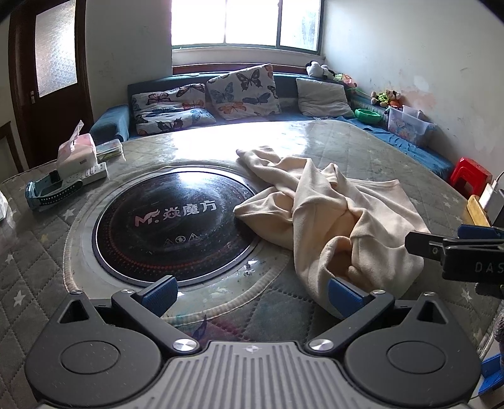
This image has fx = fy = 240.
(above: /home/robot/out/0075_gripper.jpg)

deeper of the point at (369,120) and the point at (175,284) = point at (369,120)
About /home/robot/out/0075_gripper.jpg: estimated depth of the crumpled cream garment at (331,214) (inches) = 9.0
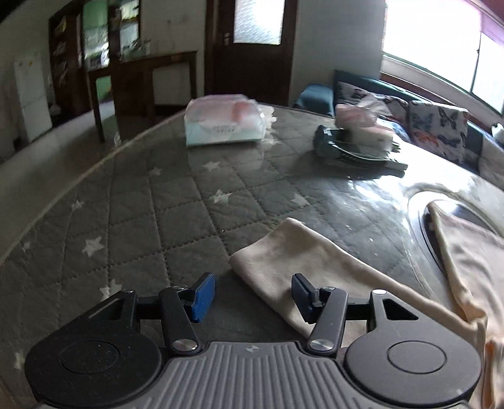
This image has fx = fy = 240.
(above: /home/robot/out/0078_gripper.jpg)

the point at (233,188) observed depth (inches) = 10.4
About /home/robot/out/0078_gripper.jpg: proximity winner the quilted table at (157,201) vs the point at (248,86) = quilted table at (157,201)
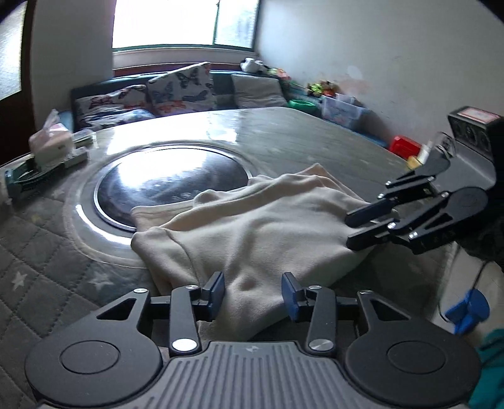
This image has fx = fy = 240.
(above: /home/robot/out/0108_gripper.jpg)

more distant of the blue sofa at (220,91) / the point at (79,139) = blue sofa at (220,91)
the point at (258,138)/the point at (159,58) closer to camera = point at (258,138)
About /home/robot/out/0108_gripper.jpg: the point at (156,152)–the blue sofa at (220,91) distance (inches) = 80.7
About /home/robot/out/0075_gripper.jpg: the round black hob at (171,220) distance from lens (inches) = 11.5
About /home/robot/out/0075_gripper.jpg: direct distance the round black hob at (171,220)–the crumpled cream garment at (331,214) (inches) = 7.7
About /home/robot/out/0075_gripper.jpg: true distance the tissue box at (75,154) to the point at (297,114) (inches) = 79.3
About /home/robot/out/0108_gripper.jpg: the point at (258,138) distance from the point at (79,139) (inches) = 15.7
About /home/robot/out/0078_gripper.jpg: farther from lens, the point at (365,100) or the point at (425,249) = point at (365,100)
